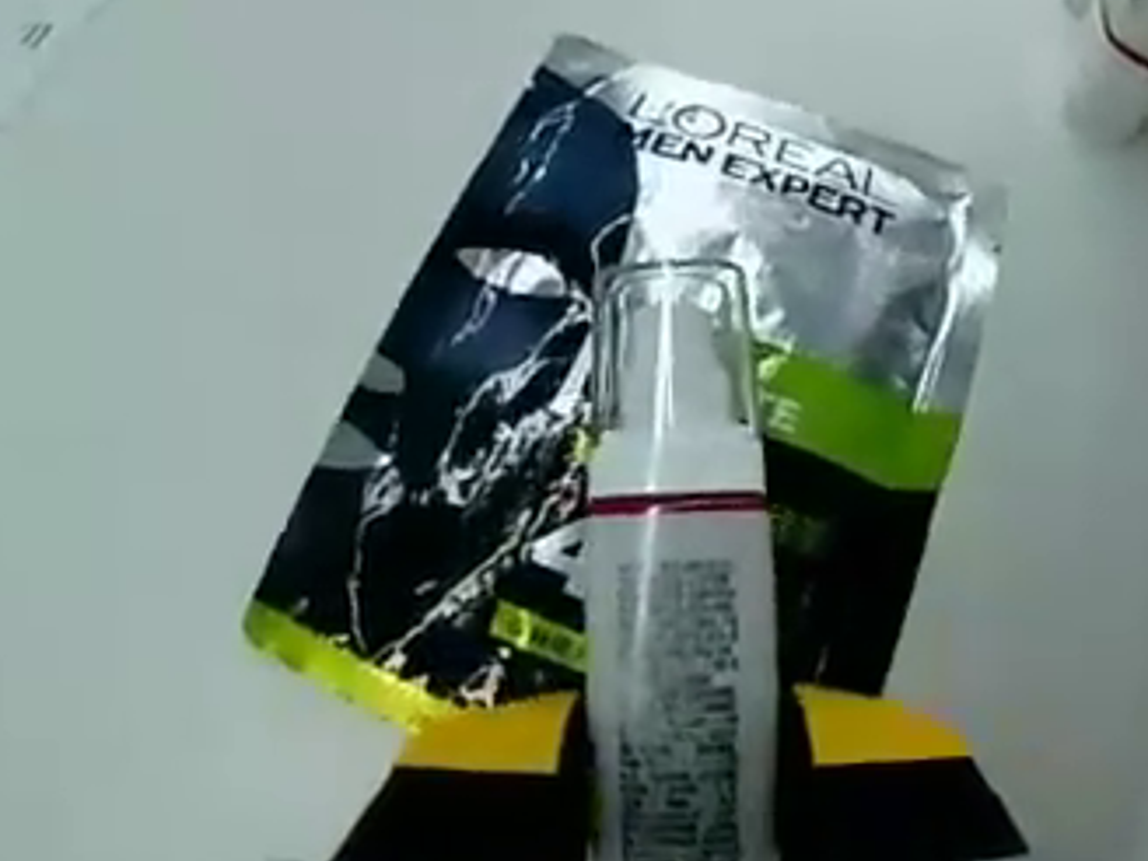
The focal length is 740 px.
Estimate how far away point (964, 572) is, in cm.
13.4
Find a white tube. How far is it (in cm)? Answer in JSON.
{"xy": [680, 610], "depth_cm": 9.9}
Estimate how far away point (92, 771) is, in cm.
11.5
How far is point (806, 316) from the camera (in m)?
0.148
